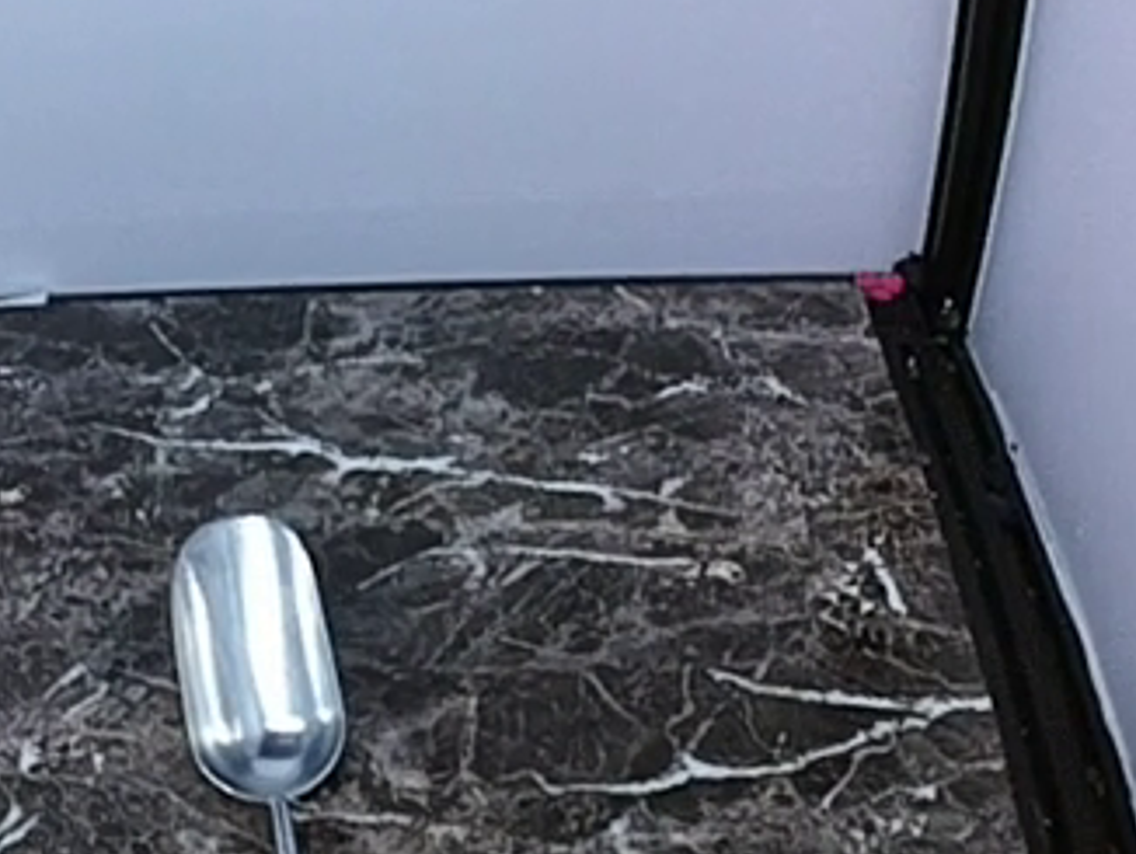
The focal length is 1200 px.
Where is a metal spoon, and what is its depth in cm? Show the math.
Pixel: (266, 719)
Edges: (198, 756), (342, 732)
Span in pixels = sqrt((342 - 198)**2 + (756 - 732)**2) = 146 px
Physical span ~ 5.3 cm
Depth = focal length * physical span / span in pixels = 1200 * 5.3 / 146 = 43.6 cm
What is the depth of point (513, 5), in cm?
61.5
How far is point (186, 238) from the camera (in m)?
0.72
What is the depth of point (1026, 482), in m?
0.57
